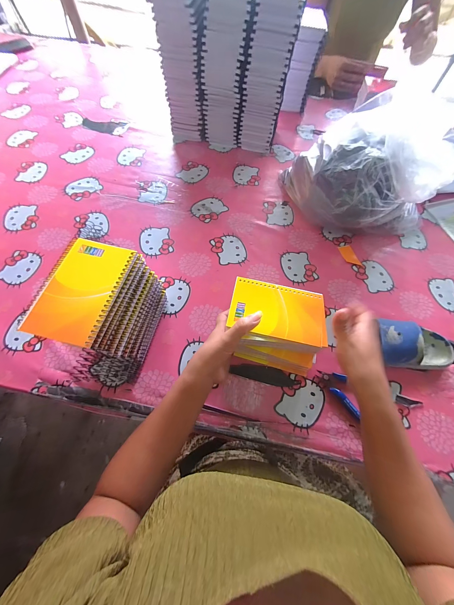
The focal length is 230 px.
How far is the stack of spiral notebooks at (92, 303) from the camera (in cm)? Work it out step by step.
Edges: (49, 275), (154, 336)
True size ≈ 18.0 cm
Apparent size = sqrt((154 - 49)^2 + (336 - 275)^2) = 121 px
Distance from the camera = focal length * true size / apparent size = 230 * 18.0 / 121 = 34.2 cm
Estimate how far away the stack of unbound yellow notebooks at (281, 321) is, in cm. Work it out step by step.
Edges: (226, 321), (327, 343)
True size ≈ 15.7 cm
Apparent size = sqrt((327 - 226)^2 + (343 - 321)^2) = 103 px
Distance from the camera = focal length * true size / apparent size = 230 * 15.7 / 103 = 35.1 cm
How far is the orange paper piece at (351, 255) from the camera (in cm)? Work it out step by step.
Edges: (345, 245), (359, 266)
True size ≈ 5.7 cm
Apparent size = sqrt((359 - 345)^2 + (266 - 245)^2) = 25 px
Distance from the camera = focal length * true size / apparent size = 230 * 5.7 / 25 = 52.4 cm
